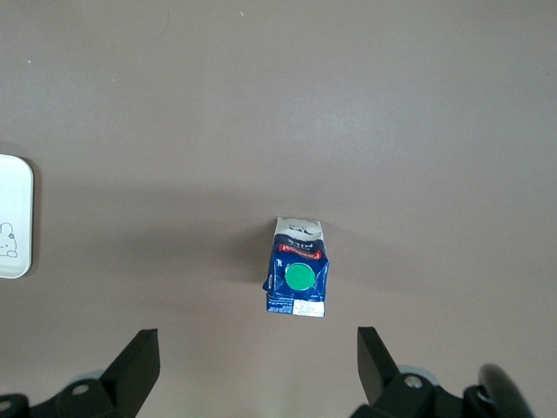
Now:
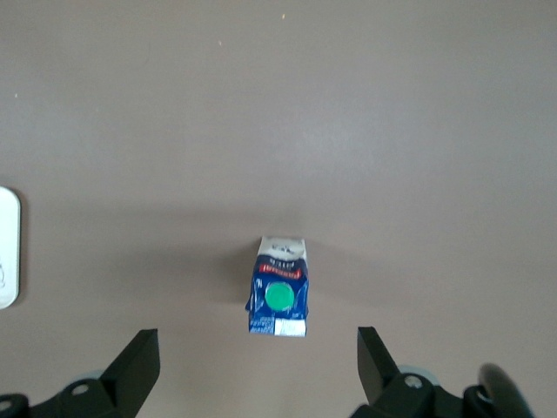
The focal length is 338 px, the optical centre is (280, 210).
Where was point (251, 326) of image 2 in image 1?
[269, 305]
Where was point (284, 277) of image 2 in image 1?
[304, 257]
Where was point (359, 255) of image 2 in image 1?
[375, 239]
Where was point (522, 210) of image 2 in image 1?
[544, 200]
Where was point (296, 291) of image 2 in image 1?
[316, 272]
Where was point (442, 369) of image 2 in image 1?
[451, 356]
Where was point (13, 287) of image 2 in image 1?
[26, 258]
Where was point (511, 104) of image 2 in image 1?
[542, 89]
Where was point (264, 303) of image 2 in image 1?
[283, 283]
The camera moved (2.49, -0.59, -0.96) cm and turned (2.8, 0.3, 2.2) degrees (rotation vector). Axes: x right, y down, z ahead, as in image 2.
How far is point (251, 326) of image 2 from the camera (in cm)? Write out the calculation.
In image 1: (269, 305)
Lens distortion: small
With the camera's turn undone = (269, 305) rotated by (-2.8, -0.3, -2.2) degrees = (271, 323)
Shift in x = 271 − 251 = 20 px
Pixels from centre = 271 − 280 = -9 px
Depth = (focal length × move right − pixels from centre × move ahead) ÷ shift = (338 × 2.49 − (-9) × (-0.96)) ÷ 20 = (841.62 − 8.64) ÷ 20 = 832.98 ÷ 20 = 41.6 cm
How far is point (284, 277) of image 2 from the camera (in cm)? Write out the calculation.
In image 1: (304, 257)
Lens distortion: small
With the camera's turn undone = (304, 257) rotated by (-2.8, -0.3, -2.2) degrees = (305, 273)
Shift in x = 305 − 284 = 21 px
Pixels from centre = 305 − 280 = 25 px
Depth = (focal length × move right − pixels from centre × move ahead) ÷ shift = (338 × 2.49 − 25 × (-0.96)) ÷ 21 = (841.62 − (-24)) ÷ 21 = 865.62 ÷ 21 = 41.2 cm
